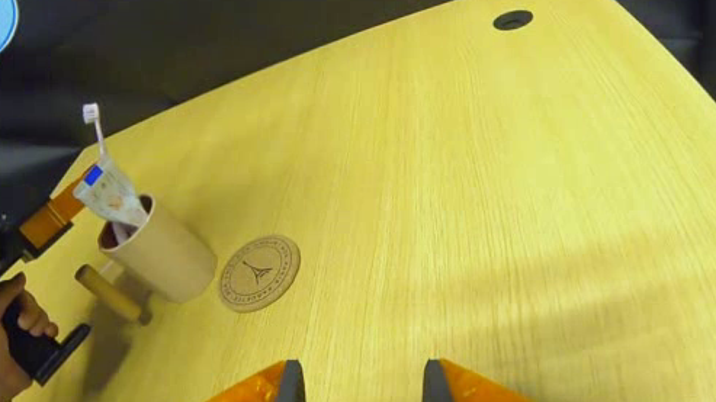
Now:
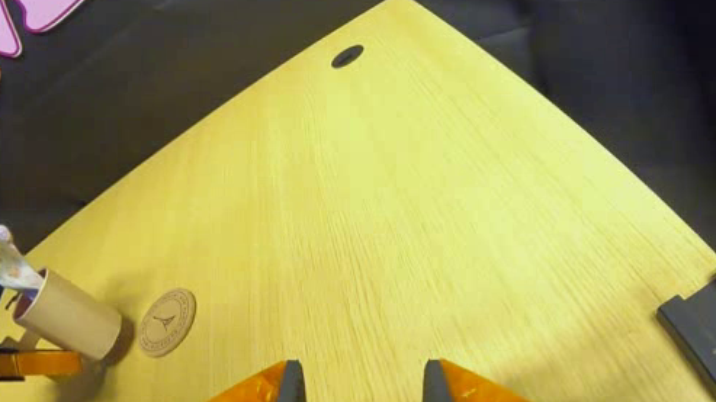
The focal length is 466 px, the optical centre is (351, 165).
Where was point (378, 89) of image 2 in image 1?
[547, 63]
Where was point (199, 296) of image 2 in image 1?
[306, 252]
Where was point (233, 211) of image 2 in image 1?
[359, 158]
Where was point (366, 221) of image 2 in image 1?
[529, 217]
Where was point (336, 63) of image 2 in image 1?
[499, 23]
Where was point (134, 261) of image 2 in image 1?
[227, 187]
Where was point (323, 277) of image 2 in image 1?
[467, 268]
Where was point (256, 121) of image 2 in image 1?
[398, 63]
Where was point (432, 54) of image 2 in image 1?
[612, 42]
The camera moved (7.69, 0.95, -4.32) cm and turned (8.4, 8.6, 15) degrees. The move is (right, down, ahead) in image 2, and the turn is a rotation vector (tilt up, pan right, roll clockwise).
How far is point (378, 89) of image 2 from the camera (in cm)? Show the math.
In image 1: (547, 63)
Lens distortion: too large to triangulate
Depth by eye ≈ 50.1 cm
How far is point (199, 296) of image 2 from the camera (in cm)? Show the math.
In image 1: (306, 252)
Lens distortion: too large to triangulate
Depth by eye ≈ 42.8 cm
